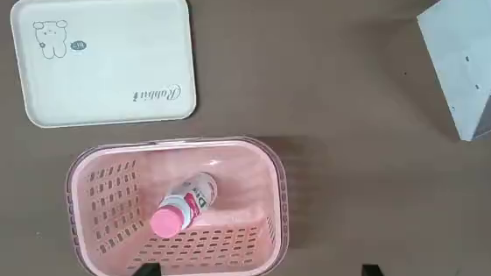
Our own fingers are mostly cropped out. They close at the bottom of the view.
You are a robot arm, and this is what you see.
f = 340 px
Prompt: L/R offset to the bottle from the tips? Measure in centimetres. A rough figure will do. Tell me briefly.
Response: 13 cm left to line up with the bottle.

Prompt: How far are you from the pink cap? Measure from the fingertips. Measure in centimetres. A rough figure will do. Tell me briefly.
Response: I estimate 31 cm.

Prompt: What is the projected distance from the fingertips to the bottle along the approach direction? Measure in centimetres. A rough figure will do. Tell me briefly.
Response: That'd be 29 cm.

